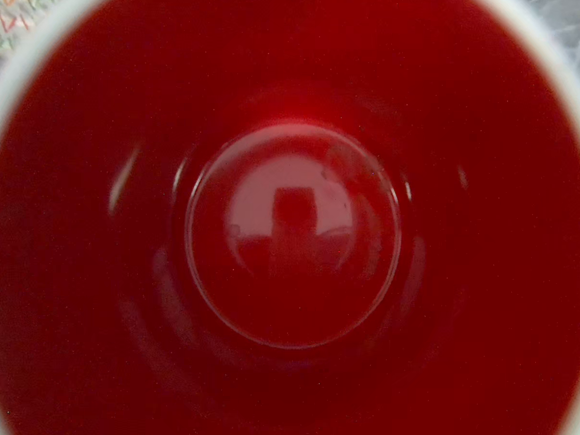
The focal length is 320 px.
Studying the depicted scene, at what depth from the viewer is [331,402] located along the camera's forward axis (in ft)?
0.285

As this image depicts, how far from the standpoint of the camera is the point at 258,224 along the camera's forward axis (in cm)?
11.4

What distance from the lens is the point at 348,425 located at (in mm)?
76

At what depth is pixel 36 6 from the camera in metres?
0.115

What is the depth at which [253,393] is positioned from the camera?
0.092 metres

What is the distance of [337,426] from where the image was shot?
76 millimetres

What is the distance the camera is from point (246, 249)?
0.114 m

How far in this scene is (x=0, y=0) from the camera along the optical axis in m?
0.115
